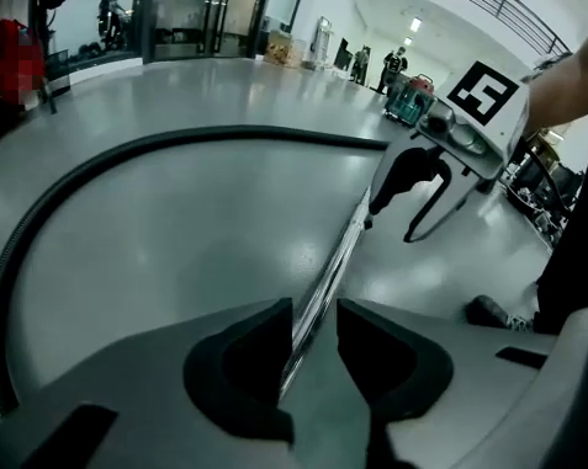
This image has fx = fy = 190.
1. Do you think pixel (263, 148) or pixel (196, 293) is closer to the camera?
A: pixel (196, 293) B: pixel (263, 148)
A
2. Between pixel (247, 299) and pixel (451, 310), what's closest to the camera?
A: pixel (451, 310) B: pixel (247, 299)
B
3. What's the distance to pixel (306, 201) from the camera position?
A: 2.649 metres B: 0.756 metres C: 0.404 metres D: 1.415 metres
C
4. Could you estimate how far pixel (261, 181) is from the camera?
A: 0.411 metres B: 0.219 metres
A
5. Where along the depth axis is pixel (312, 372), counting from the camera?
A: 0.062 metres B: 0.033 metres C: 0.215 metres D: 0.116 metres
C
